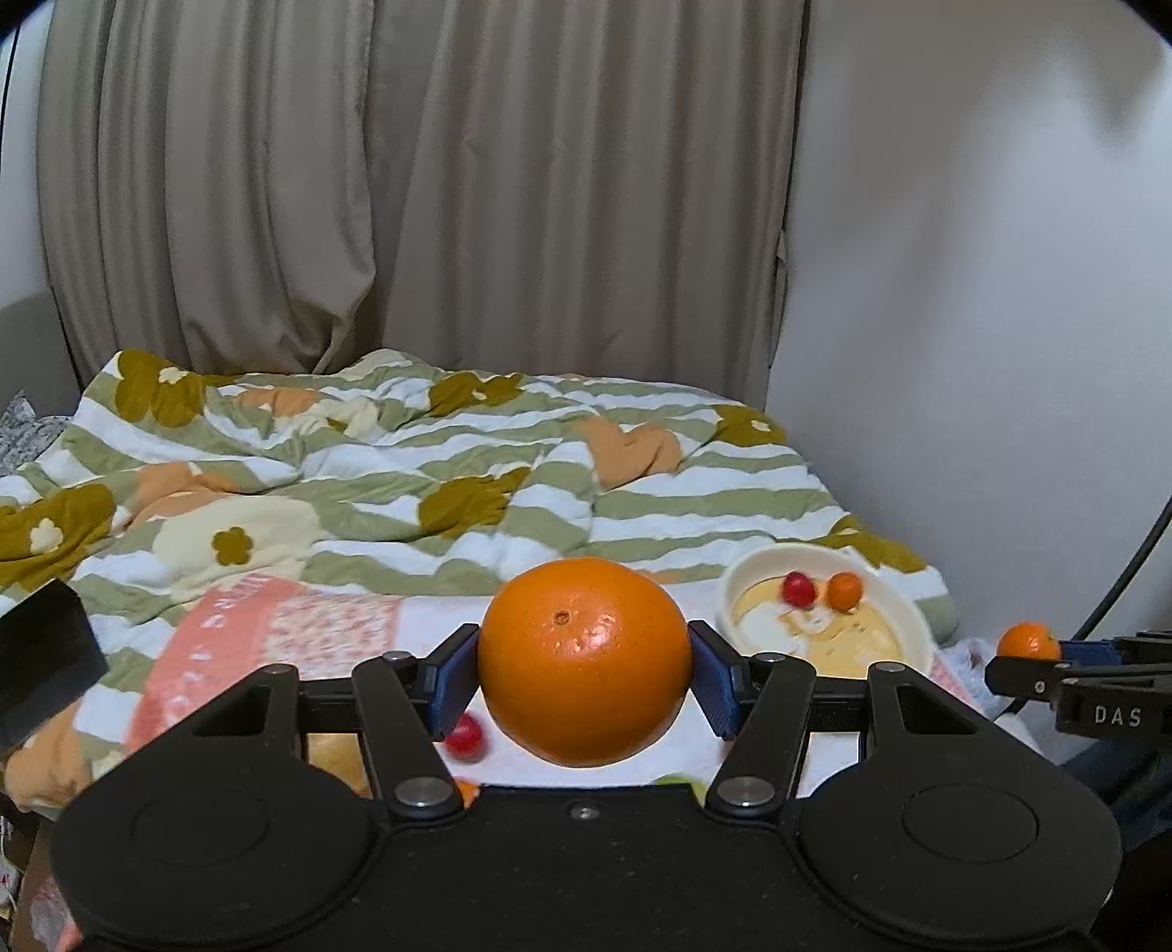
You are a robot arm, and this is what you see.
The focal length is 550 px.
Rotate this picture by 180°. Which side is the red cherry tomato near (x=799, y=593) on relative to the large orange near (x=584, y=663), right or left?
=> left
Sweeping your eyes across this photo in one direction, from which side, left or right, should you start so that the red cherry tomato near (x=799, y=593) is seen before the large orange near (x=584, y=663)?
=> right
